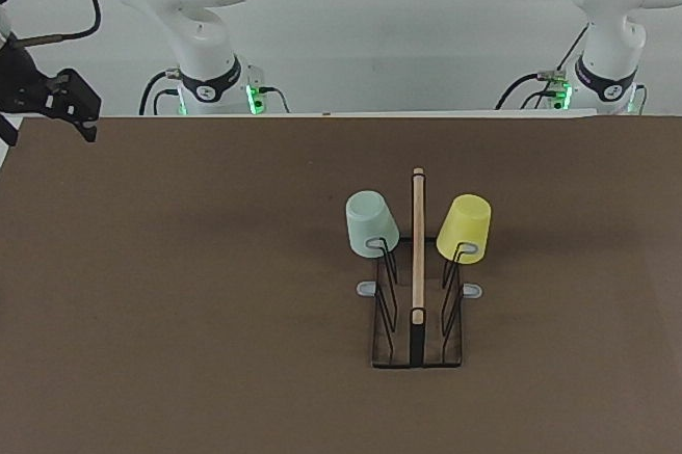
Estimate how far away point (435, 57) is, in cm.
191.3
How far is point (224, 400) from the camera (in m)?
0.909
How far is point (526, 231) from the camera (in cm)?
109.6
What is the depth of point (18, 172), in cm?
114.7
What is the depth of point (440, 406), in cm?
91.0
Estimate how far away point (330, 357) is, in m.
0.951
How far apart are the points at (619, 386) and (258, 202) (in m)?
0.665
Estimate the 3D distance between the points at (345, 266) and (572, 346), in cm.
37.9
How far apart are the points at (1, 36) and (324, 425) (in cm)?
59.7
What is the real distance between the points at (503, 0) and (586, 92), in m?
0.559
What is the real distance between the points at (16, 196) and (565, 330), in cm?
96.0
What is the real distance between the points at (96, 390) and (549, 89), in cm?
108.7
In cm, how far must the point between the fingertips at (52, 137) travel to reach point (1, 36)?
17.9
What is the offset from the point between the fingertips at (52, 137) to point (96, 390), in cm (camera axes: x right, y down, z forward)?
-3.0, 33.6, 16.3
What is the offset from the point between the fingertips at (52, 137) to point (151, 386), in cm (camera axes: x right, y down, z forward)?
4.7, 33.2, 16.8
